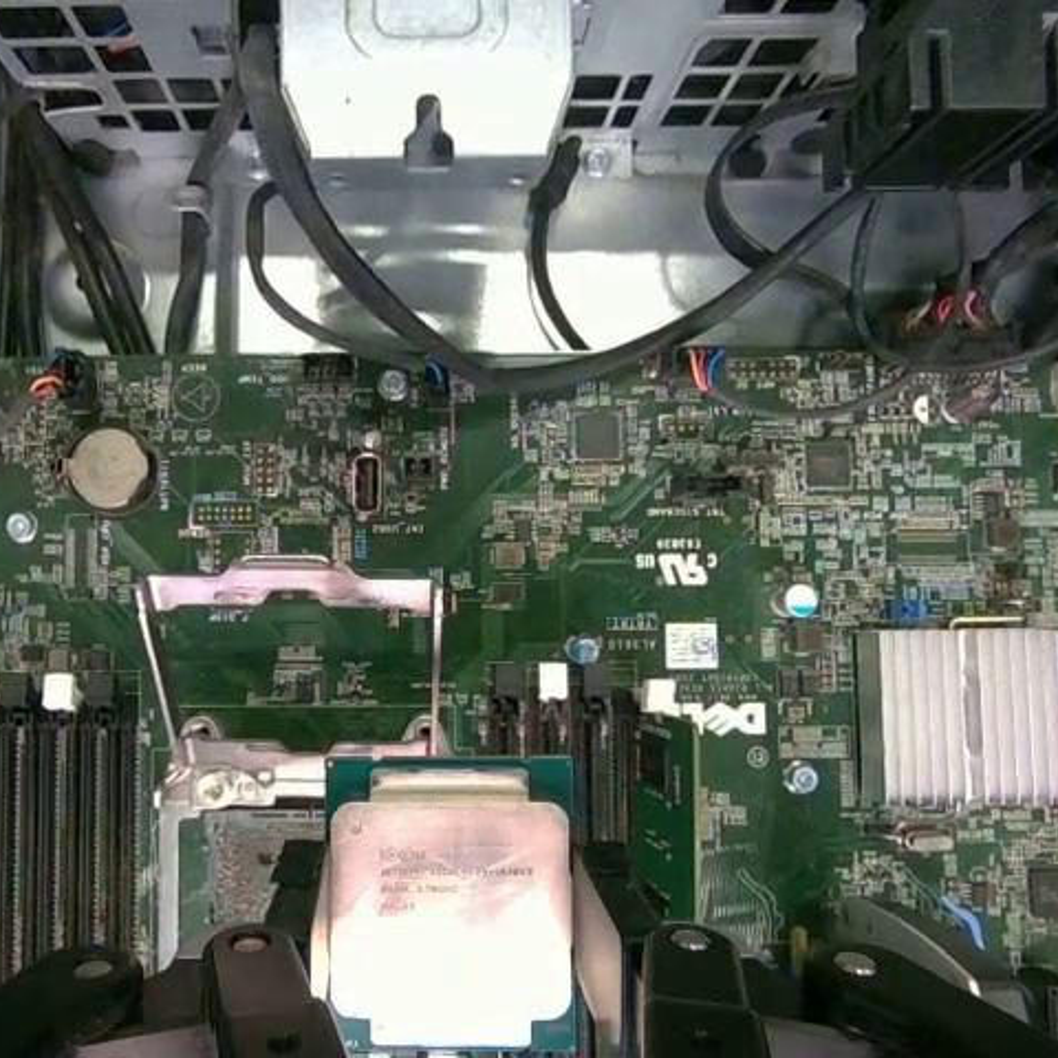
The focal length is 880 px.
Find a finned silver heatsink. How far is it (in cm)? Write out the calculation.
Pixel: (959, 704)
Opposite edges: (960, 629), (963, 805)
Apparent size = √((963 - 960)² + (805 - 629)²) = 176 px
Physical size ≈ 4.1 cm
Distance from the camera = focal length · physical size / apparent size = 880 · 4.1 / 176 = 20.5 cm
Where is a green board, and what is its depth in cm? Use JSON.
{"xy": [624, 516], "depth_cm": 22.0}
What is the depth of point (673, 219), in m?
0.239
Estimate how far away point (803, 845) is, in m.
0.213
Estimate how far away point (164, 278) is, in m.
0.243
